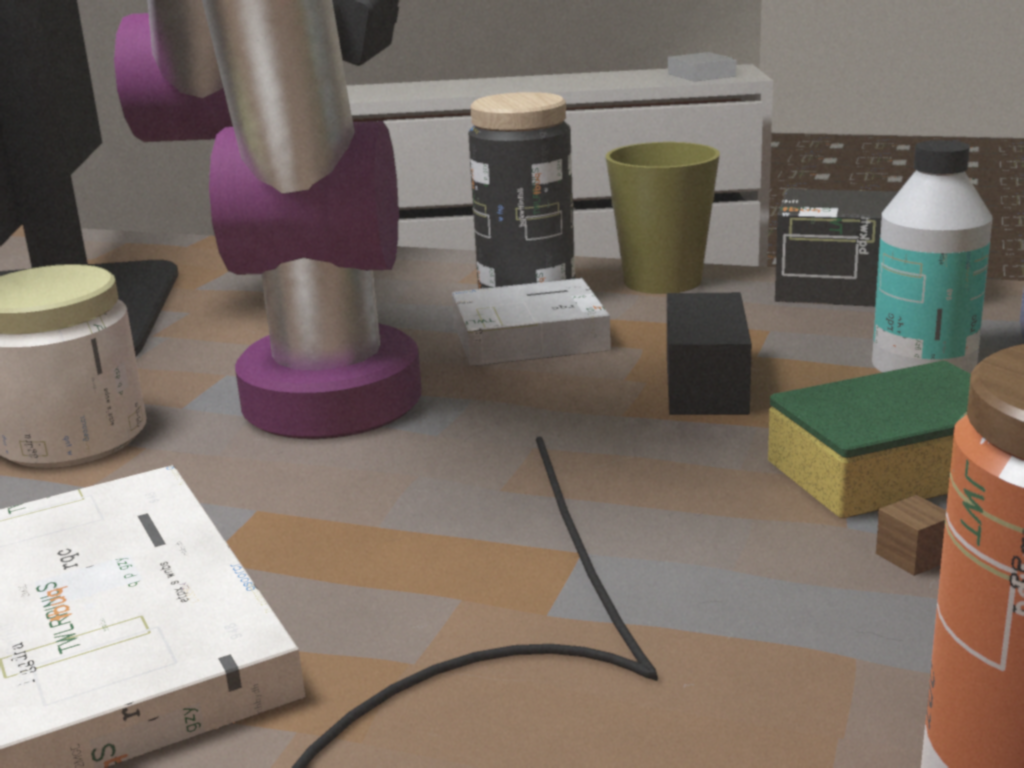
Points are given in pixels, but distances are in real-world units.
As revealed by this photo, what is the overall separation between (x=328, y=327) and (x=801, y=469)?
0.899 ft

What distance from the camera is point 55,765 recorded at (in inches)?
17.72

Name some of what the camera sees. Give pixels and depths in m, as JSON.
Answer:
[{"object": "cube", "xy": [911, 534], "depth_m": 0.548}]

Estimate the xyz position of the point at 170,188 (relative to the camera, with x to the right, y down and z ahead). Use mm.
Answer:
(-1023, -585, 3731)

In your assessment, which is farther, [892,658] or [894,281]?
[894,281]

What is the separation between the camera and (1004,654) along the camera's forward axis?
36.9cm

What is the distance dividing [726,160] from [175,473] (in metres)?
1.384

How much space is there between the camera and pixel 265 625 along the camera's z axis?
499mm

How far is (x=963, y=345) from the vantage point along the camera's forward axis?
2.425 feet

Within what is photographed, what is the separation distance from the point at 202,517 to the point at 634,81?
4.885 ft

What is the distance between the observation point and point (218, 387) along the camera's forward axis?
0.794 m

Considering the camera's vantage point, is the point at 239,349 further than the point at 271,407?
Yes

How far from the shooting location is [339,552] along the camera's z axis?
1.957ft

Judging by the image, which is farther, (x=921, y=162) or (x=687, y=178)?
(x=687, y=178)

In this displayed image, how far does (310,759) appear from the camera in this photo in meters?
0.456

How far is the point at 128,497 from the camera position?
607mm

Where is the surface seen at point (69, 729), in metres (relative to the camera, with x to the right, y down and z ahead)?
(-0.159, 0.124, 0.448)

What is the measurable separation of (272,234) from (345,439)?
0.123 meters
